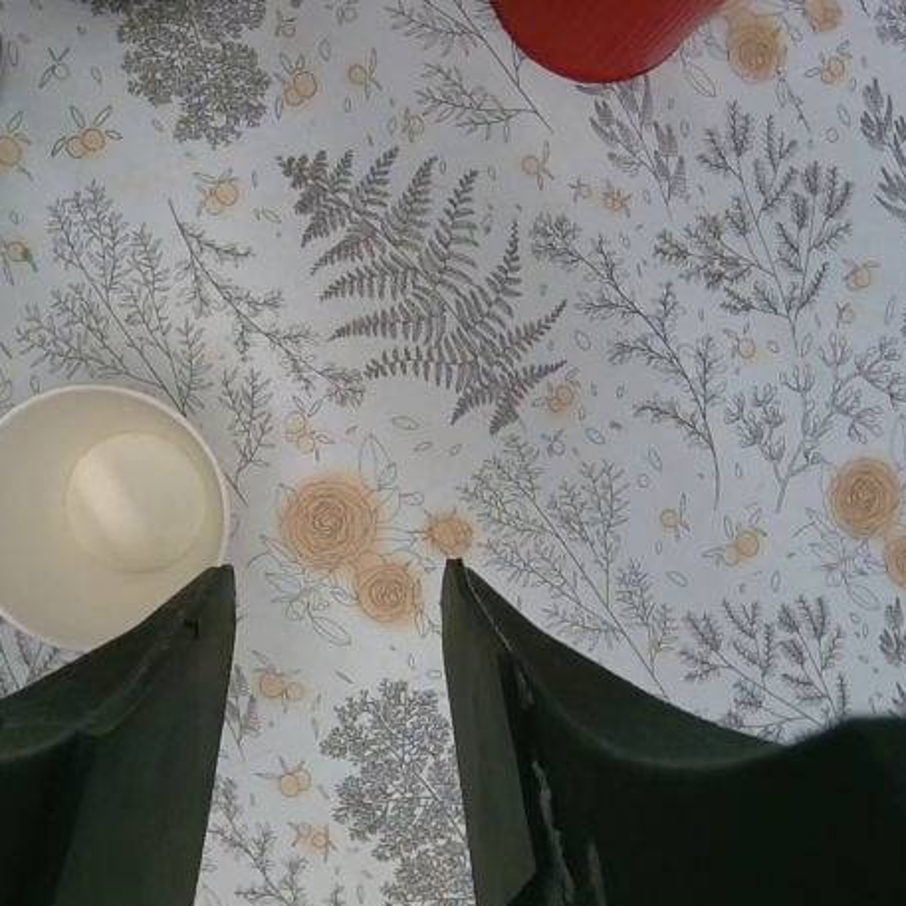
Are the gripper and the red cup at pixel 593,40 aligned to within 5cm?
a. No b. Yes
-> a
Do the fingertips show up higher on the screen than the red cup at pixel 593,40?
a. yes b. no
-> b
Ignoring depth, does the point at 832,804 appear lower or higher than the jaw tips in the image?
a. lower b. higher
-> a
